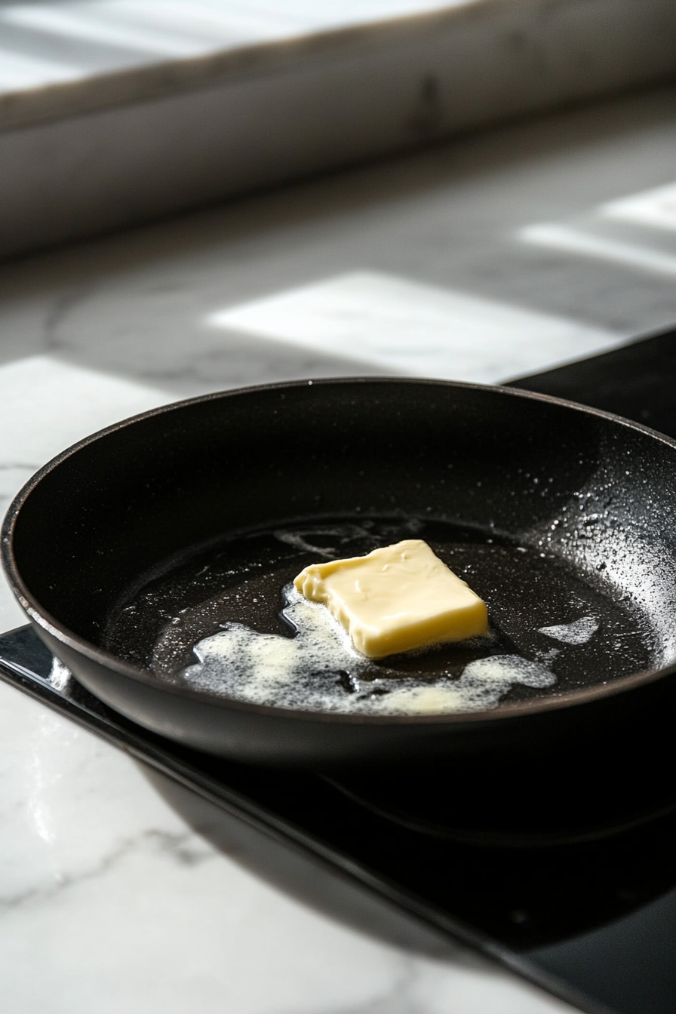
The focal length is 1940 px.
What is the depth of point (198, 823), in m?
0.617
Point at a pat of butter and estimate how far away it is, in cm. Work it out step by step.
Position in the image: (395, 599)
Opposite edges: (294, 581), (487, 616)
Apparent size = sqrt((487 - 294)^2 + (616 - 581)^2) = 196 px
Physical size: about 6.8 cm
Distance = focal length * physical size / apparent size = 1940 * 6.8 / 196 = 67.3 cm
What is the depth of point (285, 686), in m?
0.645
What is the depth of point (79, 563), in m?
0.724
